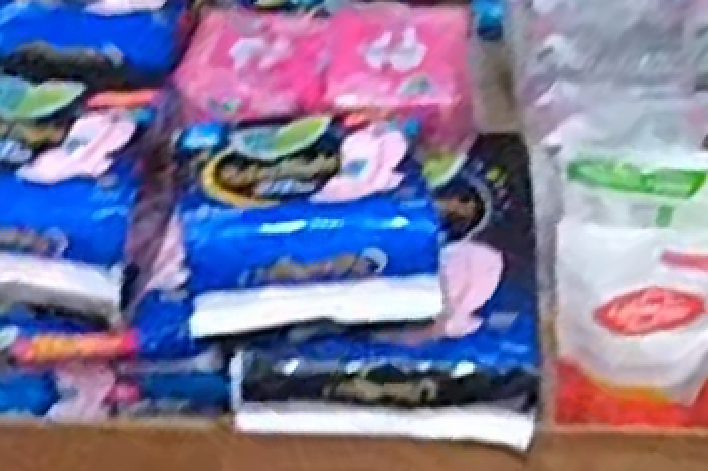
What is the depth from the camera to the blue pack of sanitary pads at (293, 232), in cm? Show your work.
Edges: (176, 224), (443, 224)
Real size parallel to the image plane ~ 13.0 cm
Apparent size = 443 - 176 = 267 px
Focal length ~ 1280 px
Depth = focal length * real size / apparent size = 1280 * 13.0 / 267 = 62.3 cm
